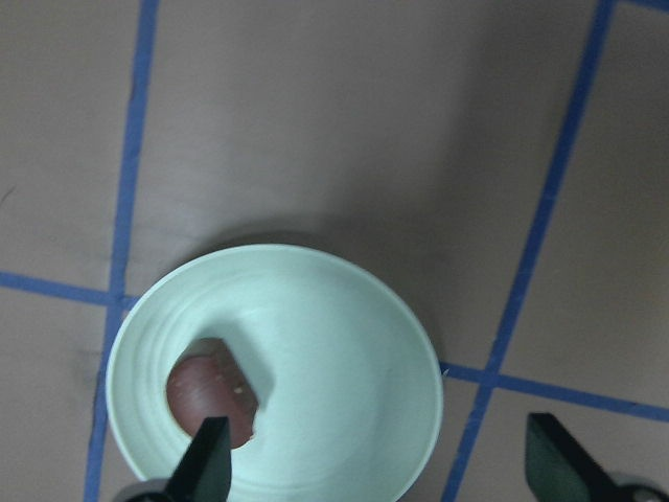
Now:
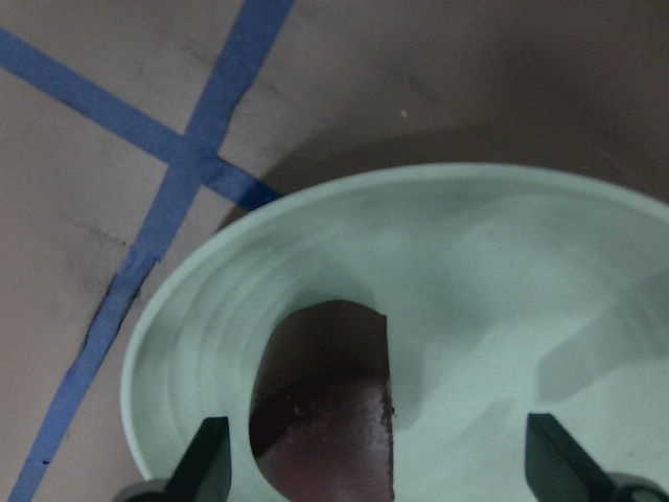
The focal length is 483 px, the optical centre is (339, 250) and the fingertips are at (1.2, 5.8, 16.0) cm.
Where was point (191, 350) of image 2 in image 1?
[144, 396]
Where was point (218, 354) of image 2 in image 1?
[160, 395]
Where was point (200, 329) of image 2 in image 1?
[143, 382]
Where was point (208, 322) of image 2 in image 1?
[146, 376]
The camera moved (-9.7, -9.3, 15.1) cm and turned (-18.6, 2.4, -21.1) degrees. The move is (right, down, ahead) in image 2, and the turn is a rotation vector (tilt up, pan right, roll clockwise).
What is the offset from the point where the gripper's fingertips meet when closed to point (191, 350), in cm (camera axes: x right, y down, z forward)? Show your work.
In image 1: (144, 396)
Lens distortion: small
Corrected for the turn = (144, 396) rotated by (18.6, -2.4, 21.1) degrees = (113, 157)
Shift in y = 157 - 350 = -193 px
Pixels from centre = 157 - 250 = -93 px
Depth = (focal length * move down - pixels from centre * move ahead) / shift = (483 * (-9.3) - (-93) * 15.1) / (-193) = (-4491.9 - (-1404.3)) / (-193) = -3087.6 / (-193) = 16.0 cm
Right of the camera = (x - centre x) * depth / focal length = (191 - 339) * 16.0 / 483 = -4.9 cm
Down from the camera = (y - centre y) * depth / focal length = (350 - 250) * 16.0 / 483 = 3.3 cm
Offset = (right, down, depth) - fingertips = (-4.9, 3.3, 16.0) - (1.2, 5.8, 16.0) = (-6.1, -2.5, 0.0) cm
Between the fingers? no
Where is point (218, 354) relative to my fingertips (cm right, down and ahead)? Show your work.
In image 1: (160, 395)
Lens distortion: small
Corrected for the turn = (160, 395) rotated by (18.6, -2.4, 21.1) degrees = (129, 162)
Shift in y = 162 - 354 = -192 px
Pixels from centre = 162 - 250 = -88 px
Depth = (focal length * move down - pixels from centre * move ahead) / shift = (483 * (-9.3) - (-88) * 15.1) / (-192) = (-4491.9 - (-1328.8)) / (-192) = -3163.1 / (-192) = 16.5 cm
Right of the camera = (x - centre x) * depth / focal length = (218 - 339) * 16.5 / 483 = -4.1 cm
Down from the camera = (y - centre y) * depth / focal length = (354 - 250) * 16.5 / 483 = 3.6 cm
Offset = (right, down, depth) - fingertips = (-4.1, 3.6, 16.5) - (1.2, 5.8, 16.0) = (-5.3, -2.2, 0.5) cm
Between the fingers? no
